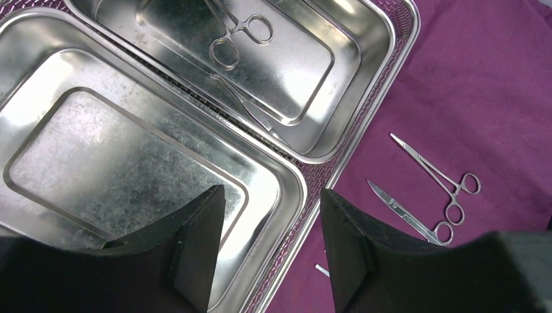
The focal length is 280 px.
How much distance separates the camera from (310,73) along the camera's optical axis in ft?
0.933

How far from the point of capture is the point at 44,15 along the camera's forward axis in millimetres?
180

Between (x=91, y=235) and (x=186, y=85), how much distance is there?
0.468ft

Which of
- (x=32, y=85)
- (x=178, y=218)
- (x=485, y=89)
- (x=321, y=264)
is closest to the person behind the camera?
(x=178, y=218)

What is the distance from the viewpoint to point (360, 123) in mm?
229

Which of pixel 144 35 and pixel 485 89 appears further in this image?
pixel 485 89

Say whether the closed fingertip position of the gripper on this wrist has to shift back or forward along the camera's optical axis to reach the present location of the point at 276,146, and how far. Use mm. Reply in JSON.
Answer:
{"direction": "forward", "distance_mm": 75}

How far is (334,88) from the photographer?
11.45 inches

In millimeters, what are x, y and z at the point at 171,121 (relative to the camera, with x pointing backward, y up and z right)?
(-245, 32, -91)

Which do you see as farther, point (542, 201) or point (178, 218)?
point (542, 201)

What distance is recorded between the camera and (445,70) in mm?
335

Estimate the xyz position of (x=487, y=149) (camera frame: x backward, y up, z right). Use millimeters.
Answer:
(-349, 11, 265)

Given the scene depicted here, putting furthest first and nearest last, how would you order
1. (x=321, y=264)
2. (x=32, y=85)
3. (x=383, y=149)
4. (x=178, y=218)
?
(x=383, y=149)
(x=321, y=264)
(x=32, y=85)
(x=178, y=218)

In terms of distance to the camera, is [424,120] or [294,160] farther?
[424,120]

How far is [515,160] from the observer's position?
361 mm

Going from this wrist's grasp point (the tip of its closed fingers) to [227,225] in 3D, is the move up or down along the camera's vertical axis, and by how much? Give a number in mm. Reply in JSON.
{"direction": "down", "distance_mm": 43}

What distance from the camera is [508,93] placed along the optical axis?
362 mm

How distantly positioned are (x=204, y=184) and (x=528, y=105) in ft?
1.410

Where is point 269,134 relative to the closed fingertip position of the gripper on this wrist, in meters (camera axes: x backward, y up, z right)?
(-0.075, 0.037, -0.003)

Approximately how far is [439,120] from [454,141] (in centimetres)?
3.3

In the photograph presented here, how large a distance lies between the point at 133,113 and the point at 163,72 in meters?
0.056

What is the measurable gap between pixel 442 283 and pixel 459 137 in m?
0.353

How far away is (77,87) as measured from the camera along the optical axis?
22.5 cm

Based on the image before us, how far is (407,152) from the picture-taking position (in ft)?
1.034

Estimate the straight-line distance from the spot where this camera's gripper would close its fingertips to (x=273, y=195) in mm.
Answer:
121

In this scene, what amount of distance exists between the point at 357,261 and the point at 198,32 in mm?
245

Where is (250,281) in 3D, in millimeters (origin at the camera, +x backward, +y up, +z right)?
(-228, -100, -21)
